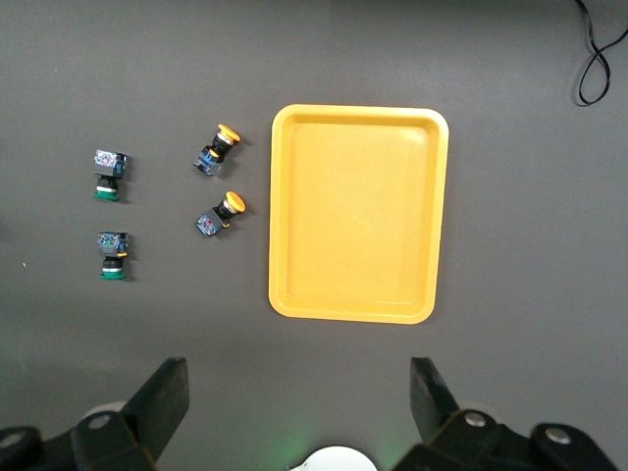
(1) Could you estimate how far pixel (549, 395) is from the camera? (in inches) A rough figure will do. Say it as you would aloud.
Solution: twenty-five inches
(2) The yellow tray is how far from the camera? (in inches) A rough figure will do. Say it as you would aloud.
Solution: twenty-four inches
